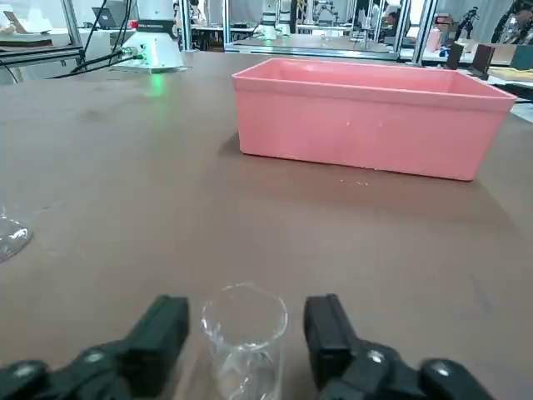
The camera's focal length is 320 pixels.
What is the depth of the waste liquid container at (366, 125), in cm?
36.5
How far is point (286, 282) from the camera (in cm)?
23.1
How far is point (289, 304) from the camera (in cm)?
21.3
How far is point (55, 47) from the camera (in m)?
1.700
